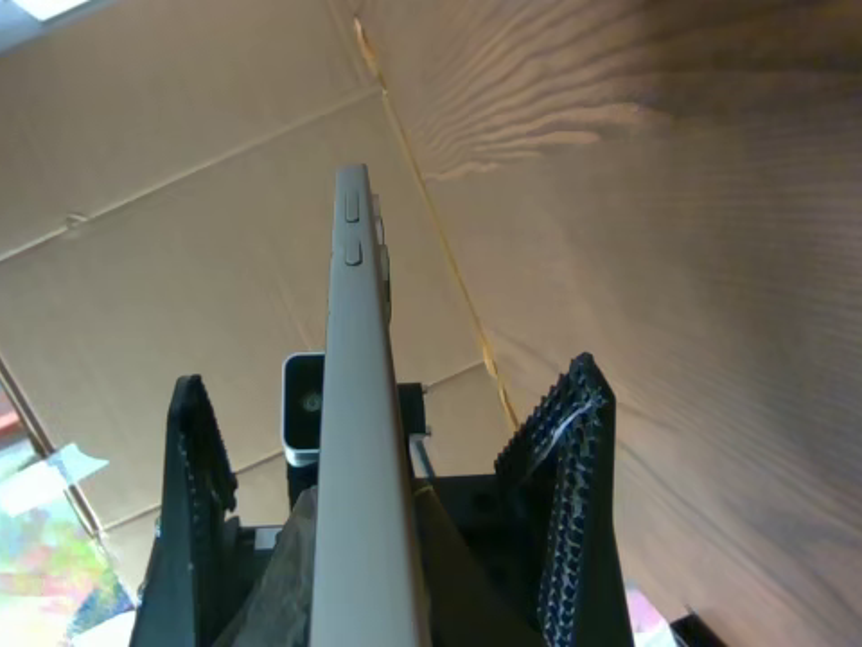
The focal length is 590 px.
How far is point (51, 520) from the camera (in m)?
0.779
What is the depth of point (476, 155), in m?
0.487
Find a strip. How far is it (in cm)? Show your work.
Location: (27, 491)
Edge pixels: (0, 506), (87, 456)
Size in pixels = √((87 - 0)² + (506 - 456)²) = 100 px
True size ≈ 13.8 cm
Distance from the camera = focal length · true size / size in pixels = 590 · 13.8 / 100 = 81.4 cm
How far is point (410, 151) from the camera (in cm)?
72.5
